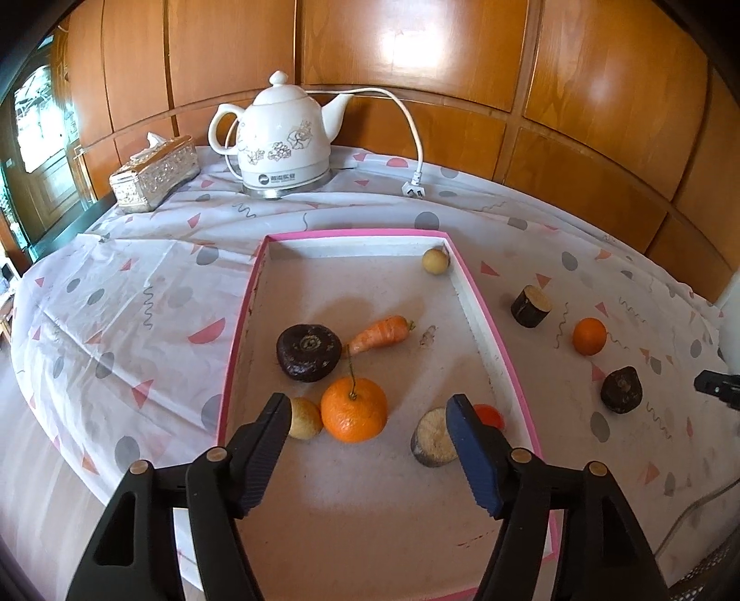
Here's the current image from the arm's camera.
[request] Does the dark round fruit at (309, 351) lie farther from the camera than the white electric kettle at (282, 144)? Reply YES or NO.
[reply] NO
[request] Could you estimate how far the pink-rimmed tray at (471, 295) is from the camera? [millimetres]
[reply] The camera is 234 millimetres from the pink-rimmed tray at (471, 295).
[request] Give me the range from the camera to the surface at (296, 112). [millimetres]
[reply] Around 310 millimetres.
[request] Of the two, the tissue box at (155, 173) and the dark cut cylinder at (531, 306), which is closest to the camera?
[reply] It's the dark cut cylinder.
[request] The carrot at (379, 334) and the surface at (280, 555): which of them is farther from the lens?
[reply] The carrot at (379, 334) is the more distant one.
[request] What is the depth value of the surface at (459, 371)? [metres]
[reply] Estimated at 0.208 metres.
